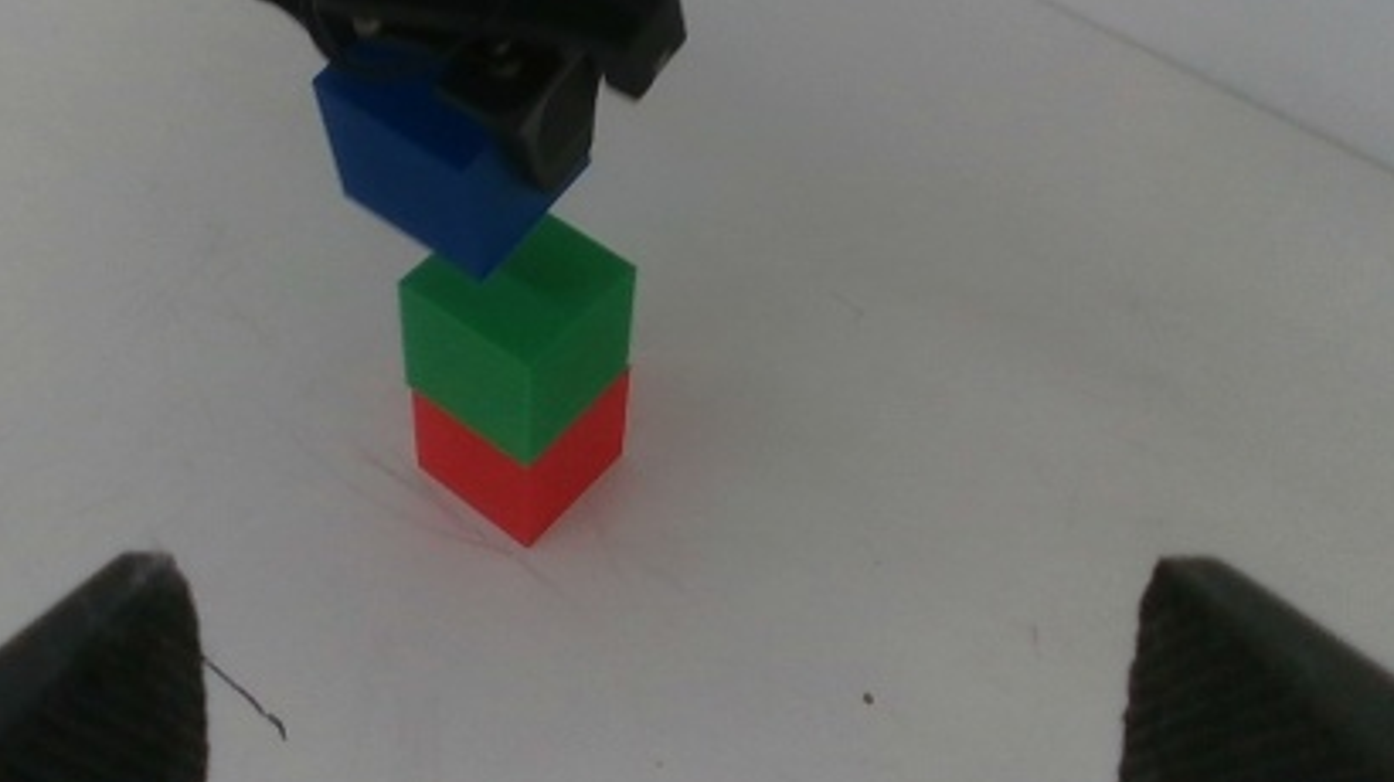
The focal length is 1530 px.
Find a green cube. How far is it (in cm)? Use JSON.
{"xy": [518, 334], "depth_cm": 43.7}
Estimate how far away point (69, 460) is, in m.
0.517
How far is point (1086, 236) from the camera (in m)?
0.616
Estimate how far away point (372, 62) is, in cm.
37.4
